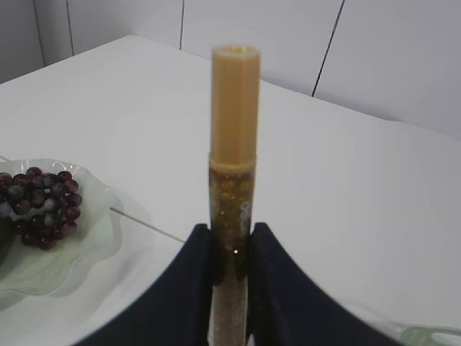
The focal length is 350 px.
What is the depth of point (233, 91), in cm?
9.0
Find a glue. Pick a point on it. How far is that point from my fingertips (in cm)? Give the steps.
Where the fingertips would meet: at (229, 234), depth ≈ 12.1 cm
Glue: at (233, 174), depth ≈ 10.0 cm
Ahead = object depth - fingertip depth = 10.0 - 12.1 = -2.1 cm
Right of the fingertips ≈ 0.2 cm
Down from the fingertips ≈ -2.1 cm
Total distance = √(ahead² + right² + down²) = √((-2.1)² + 0.2² + (-2.1)²) = 3.0 cm
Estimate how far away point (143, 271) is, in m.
0.44
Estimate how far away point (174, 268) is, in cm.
8.8
